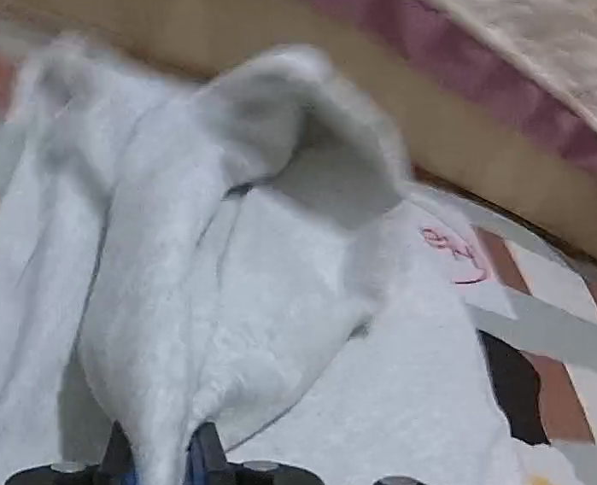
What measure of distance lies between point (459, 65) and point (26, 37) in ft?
0.987

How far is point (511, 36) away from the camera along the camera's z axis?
44.5 centimetres

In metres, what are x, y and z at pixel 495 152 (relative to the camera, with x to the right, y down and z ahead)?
(0.172, -0.078, 0.531)

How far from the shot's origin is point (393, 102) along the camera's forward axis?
476 millimetres

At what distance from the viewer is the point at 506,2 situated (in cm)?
42.5

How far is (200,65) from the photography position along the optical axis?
16.61 inches

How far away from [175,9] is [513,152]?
1.010ft

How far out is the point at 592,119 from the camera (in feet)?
1.676

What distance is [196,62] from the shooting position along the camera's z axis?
420 millimetres

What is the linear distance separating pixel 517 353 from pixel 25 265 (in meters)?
0.326

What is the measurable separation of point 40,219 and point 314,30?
0.825 ft

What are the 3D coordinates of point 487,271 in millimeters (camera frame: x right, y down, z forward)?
(145, 20, 474)

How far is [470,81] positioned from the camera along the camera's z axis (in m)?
0.465

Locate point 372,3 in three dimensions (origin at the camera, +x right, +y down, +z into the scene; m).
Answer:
(0.054, -0.157, 0.405)

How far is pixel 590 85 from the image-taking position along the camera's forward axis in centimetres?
49.1

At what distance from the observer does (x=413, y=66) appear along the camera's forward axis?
451 mm

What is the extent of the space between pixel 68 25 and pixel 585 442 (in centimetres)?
44.4

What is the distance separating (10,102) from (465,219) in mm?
356
